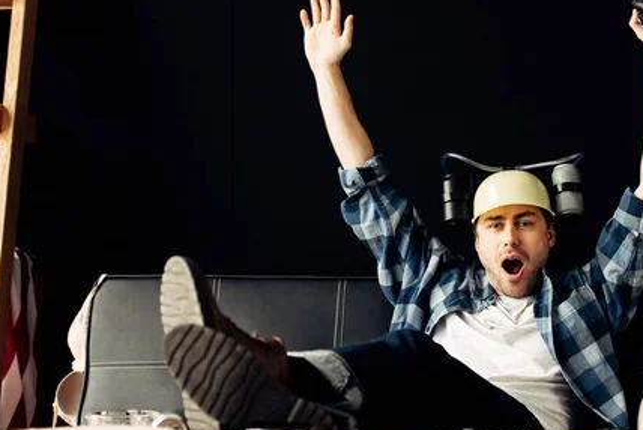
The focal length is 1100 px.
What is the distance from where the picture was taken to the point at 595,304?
273 centimetres

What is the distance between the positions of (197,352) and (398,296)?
1310mm

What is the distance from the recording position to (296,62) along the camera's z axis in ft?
11.0

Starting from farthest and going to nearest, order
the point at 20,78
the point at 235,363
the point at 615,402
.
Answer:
the point at 20,78
the point at 615,402
the point at 235,363

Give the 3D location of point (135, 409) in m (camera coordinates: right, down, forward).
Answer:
(-0.45, 0.47, 2.67)

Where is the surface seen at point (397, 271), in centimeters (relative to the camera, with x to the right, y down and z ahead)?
(20, 15, 291)

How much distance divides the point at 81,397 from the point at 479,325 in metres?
1.01

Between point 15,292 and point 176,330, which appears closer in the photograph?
point 176,330

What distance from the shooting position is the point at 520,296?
2.83 m

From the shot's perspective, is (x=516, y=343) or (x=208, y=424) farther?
(x=516, y=343)

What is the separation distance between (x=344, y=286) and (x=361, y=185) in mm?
273

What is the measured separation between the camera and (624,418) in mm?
2611

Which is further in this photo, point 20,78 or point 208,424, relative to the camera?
point 20,78

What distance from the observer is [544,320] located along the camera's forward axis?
2.73 meters

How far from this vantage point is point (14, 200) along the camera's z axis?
3159 millimetres

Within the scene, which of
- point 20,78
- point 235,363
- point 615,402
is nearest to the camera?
point 235,363

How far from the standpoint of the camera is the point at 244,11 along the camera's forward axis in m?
3.37

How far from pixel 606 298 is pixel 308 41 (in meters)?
1.03

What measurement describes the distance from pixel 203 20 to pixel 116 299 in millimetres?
1023

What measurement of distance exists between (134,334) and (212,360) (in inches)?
46.8

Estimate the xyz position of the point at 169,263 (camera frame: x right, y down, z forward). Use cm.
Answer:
(-23, 7, 170)

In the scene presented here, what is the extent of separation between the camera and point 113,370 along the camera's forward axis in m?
2.71

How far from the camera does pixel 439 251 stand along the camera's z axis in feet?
9.53
